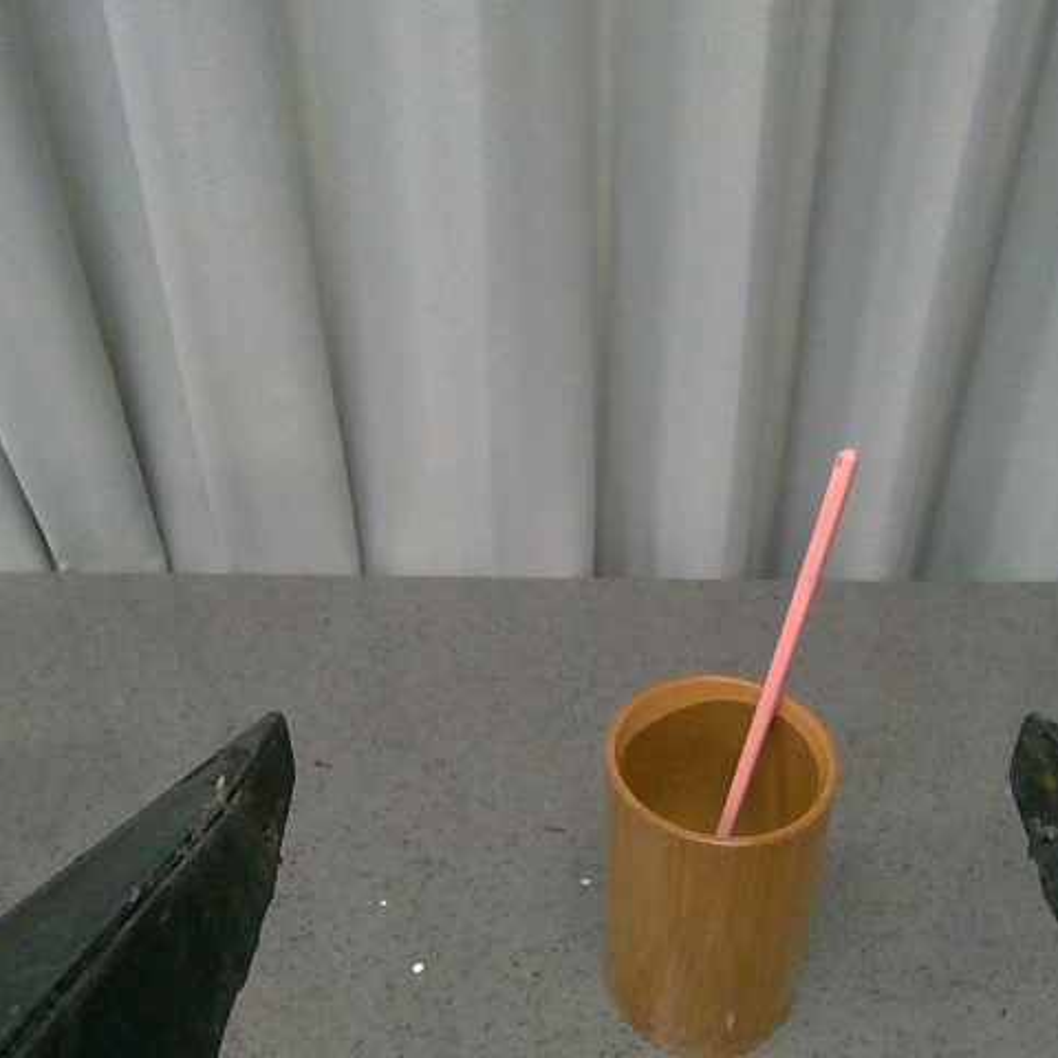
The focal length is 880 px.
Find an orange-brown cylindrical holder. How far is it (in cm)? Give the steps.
Location: (706, 913)
Opposite edges: (609, 866), (818, 866)
Size in the image = 818 − 609 = 209 px
Actual size ≈ 7.2 cm
Depth = focal length × actual size ÷ size in the image = 880 × 7.2 ÷ 209 = 30.3 cm
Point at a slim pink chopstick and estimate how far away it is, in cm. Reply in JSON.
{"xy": [843, 468], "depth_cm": 27.6}
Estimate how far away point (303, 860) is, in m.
0.424
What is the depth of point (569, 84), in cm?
47.9
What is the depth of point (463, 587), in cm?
62.5
